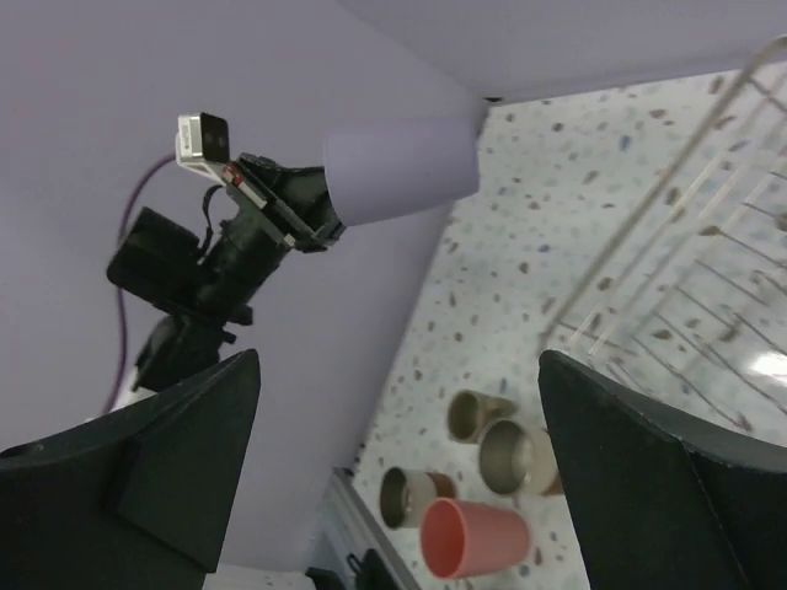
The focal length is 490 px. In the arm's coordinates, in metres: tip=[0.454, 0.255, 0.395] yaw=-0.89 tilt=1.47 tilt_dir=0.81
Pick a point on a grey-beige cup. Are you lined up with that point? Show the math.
Grey-beige cup: at (518, 461)
Where the gripper would land, going straight down: right of the picture
Gap right in the picture ≈ -0.244 m
Gap up in the picture ≈ 0.053 m
Picture right, in the arm's axes = (cos(yaw), sin(yaw)) = (cos(-0.89), sin(-0.89)) = (0.629, -0.777)
Picture up, in the arm's axes = (-sin(yaw), cos(yaw)) = (0.777, 0.629)
Move = gap right × picture right + gap up × picture up = -0.244 × (0.629, -0.777) + 0.053 × (0.777, 0.629) = (-0.112, 0.223) m
Goal = tip + move = (0.454, 0.255) + (-0.112, 0.223) = (0.342, 0.478) m
Distance to move = √((-0.112)² + 0.223²) = 0.250 m
Lined up (within 0.02 m)? 0.250 ≥ 0.02, so no
